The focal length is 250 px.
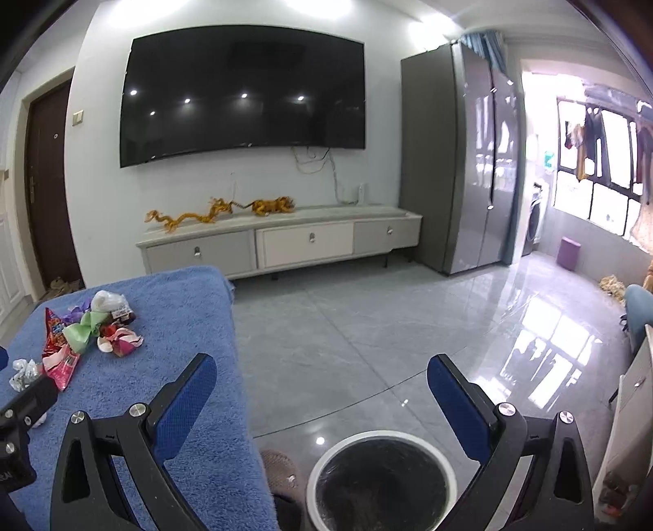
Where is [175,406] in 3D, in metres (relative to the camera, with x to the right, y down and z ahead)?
(-0.051, 0.043, 0.069)

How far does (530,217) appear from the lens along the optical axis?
2.037m

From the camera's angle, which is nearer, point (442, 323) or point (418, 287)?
point (442, 323)

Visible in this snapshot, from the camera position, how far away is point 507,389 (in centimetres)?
72.9

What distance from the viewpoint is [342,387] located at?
2.682 feet

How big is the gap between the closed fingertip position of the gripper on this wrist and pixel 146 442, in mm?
96

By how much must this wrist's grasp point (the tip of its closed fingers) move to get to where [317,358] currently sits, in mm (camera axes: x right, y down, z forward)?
(-21, 253, 819)

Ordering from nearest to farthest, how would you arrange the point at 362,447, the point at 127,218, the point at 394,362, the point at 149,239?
the point at 362,447 < the point at 394,362 < the point at 149,239 < the point at 127,218

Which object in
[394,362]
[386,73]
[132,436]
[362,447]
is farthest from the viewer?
[386,73]

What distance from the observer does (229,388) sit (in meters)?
0.245

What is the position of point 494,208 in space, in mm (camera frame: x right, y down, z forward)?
(1359, -595, 1576)

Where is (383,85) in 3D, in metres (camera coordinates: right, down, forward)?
(0.464, -1.514, 1.432)

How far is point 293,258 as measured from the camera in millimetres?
1423

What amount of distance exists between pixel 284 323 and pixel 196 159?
1052mm

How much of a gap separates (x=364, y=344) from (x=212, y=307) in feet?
2.518

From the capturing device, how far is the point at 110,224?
1.079 metres

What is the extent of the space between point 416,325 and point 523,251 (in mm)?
2275

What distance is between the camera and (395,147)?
5.597ft

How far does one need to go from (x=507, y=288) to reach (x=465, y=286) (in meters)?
0.420

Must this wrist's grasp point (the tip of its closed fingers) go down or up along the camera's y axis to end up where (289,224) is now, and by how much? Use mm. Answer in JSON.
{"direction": "up", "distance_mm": 360}

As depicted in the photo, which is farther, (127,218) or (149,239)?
(127,218)

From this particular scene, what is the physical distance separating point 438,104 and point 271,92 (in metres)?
1.107

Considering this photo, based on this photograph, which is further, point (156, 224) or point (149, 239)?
point (156, 224)

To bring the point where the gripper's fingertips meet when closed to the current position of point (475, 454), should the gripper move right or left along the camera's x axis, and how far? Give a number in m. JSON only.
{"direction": "right", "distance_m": 0.053}

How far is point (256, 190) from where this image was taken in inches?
56.12

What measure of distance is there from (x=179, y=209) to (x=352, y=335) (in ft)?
3.903

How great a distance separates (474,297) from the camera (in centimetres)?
139.3
